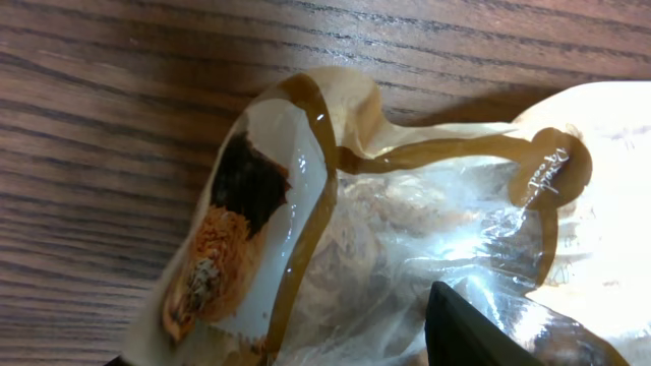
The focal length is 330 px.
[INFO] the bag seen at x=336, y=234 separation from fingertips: 2.0 cm
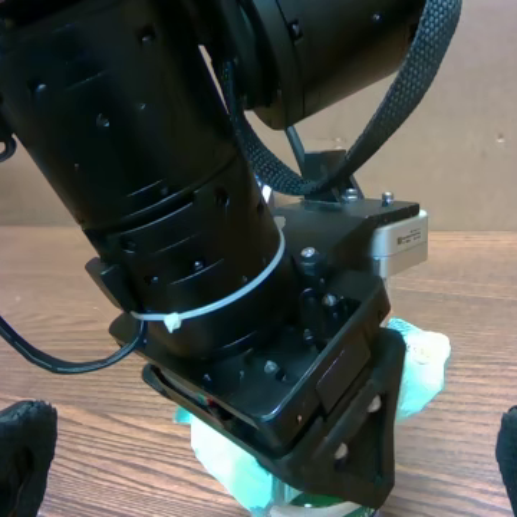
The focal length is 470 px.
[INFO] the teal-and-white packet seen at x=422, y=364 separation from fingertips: 12.7 cm
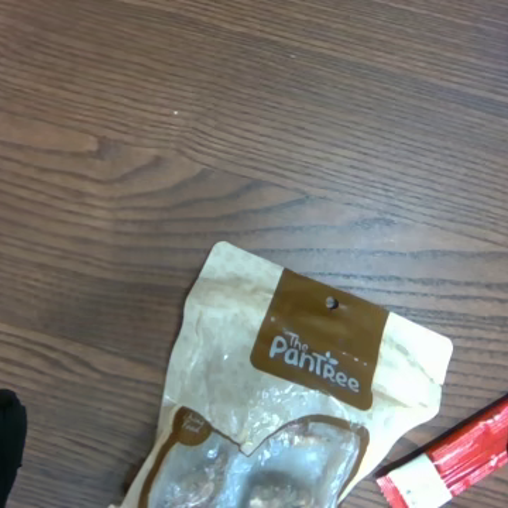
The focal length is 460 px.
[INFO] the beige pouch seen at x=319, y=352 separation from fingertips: 16.4 cm
